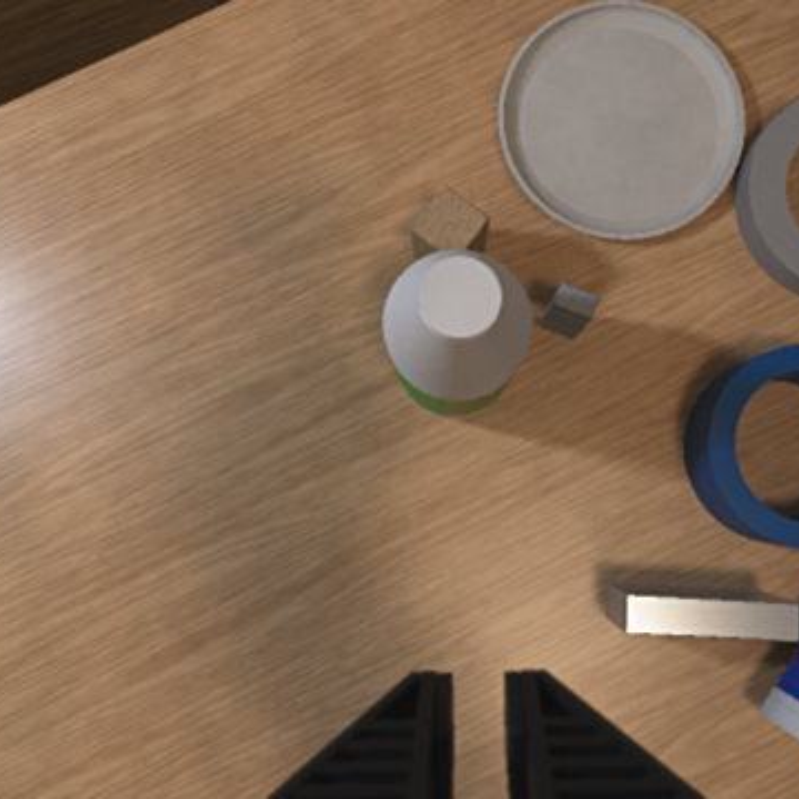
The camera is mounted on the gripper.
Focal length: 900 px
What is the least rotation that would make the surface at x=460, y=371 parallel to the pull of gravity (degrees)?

roughly 29°

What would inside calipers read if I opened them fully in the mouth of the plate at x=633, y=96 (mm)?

roughly 132 mm

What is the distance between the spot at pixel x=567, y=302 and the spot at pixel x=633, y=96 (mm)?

roughly 153 mm

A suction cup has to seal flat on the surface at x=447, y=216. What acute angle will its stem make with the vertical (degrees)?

roughly 0°

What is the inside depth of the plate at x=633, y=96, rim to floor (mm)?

roughly 8 mm

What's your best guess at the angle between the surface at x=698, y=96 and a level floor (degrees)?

roughly 0°

